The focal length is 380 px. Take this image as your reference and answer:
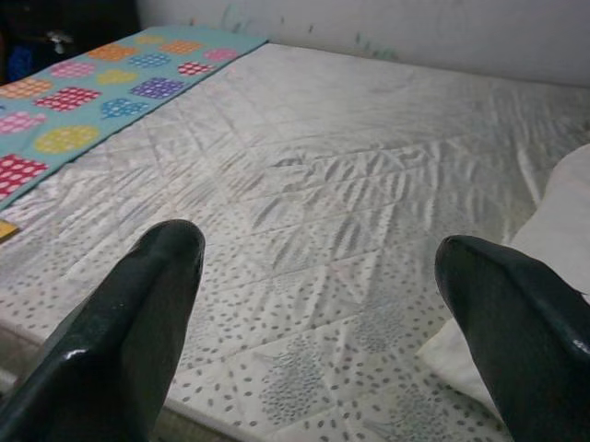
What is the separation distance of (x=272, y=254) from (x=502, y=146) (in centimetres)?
66.1

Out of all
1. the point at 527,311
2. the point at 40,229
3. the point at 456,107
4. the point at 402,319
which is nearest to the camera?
the point at 527,311

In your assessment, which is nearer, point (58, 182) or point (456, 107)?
point (58, 182)

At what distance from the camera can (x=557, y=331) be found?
0.060 meters

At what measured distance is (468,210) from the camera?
70.9 cm

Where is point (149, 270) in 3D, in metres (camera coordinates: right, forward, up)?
(-0.029, 0.072, -0.009)

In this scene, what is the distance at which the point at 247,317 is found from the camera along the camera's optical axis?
50.5cm

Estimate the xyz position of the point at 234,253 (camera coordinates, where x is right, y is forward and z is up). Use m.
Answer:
(-0.103, 0.593, -0.049)

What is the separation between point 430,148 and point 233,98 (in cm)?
55.9

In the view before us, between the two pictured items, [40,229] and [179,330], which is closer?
[179,330]

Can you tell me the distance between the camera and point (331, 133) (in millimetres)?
923

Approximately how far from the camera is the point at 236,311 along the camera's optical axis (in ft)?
1.677

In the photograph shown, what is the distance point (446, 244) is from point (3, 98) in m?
1.291

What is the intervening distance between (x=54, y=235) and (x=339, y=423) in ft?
1.756

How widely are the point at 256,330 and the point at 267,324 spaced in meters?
0.016

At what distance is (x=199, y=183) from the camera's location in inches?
29.00

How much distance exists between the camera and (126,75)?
1156 mm

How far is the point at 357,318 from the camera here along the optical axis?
0.510m

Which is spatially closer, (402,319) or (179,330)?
(179,330)

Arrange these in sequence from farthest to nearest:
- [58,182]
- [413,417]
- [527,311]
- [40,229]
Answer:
[58,182]
[40,229]
[413,417]
[527,311]

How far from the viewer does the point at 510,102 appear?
1.111 metres

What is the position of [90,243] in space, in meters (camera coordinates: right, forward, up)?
(-0.339, 0.604, -0.033)

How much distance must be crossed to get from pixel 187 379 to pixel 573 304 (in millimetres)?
448
